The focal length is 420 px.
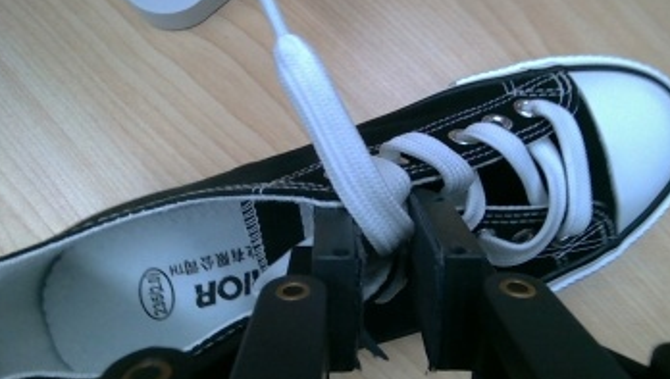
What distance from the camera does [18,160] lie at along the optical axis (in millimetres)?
184

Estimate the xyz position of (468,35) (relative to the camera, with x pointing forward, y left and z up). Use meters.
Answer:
(0.203, -0.066, 0.075)

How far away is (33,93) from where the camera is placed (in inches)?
7.45

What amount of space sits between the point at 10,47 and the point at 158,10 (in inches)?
2.80

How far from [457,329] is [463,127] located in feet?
0.230

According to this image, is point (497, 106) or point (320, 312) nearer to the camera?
point (320, 312)

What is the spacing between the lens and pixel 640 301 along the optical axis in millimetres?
183

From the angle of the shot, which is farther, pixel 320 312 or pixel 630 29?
pixel 630 29

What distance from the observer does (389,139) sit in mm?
126

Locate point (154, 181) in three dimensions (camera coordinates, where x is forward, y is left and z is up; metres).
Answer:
(0.184, 0.078, 0.003)

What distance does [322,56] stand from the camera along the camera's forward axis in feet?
0.649

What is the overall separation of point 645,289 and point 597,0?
144 millimetres

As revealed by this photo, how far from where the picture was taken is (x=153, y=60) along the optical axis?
0.194m

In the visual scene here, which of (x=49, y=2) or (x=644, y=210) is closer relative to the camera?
(x=644, y=210)

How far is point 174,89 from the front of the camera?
0.192 m

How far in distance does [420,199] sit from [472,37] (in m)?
0.136

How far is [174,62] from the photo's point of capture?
0.638ft

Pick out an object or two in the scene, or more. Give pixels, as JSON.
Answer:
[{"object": "white lace", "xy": [324, 97]}, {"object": "shoe", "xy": [615, 135]}]
